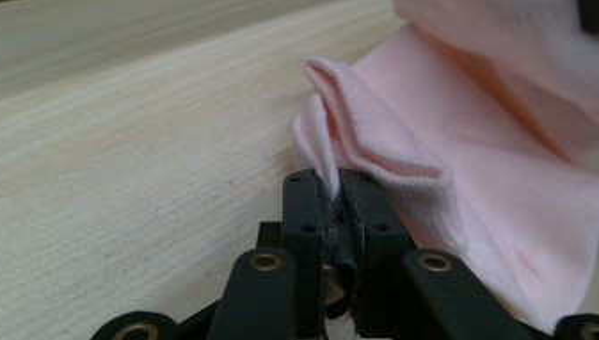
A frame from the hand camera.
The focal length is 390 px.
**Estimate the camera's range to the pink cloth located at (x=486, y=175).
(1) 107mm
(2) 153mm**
(1)

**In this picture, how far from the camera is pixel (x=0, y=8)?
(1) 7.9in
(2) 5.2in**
(2)

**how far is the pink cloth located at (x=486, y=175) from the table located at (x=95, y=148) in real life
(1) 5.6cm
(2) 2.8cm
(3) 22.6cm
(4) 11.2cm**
(4)

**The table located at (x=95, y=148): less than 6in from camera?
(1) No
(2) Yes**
(2)

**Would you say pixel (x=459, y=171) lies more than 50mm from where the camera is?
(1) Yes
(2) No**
(1)

